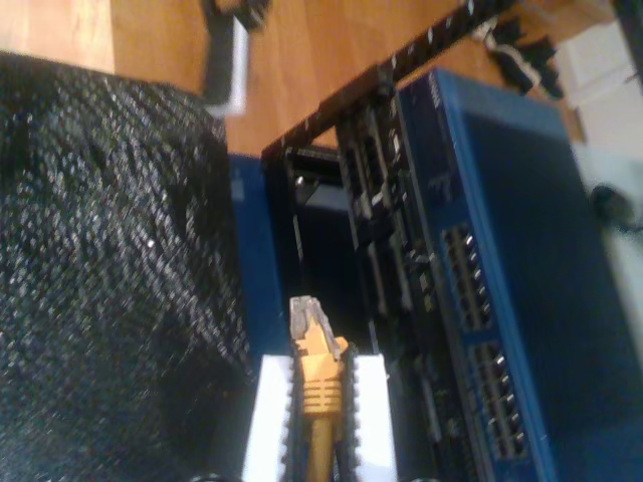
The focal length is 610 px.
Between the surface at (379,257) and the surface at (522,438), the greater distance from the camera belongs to the surface at (379,257).
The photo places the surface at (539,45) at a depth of 3346 millimetres.
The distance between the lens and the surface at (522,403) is 462 millimetres.
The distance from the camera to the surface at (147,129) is 572 millimetres.
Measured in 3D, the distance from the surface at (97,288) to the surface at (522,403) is 349 millimetres.
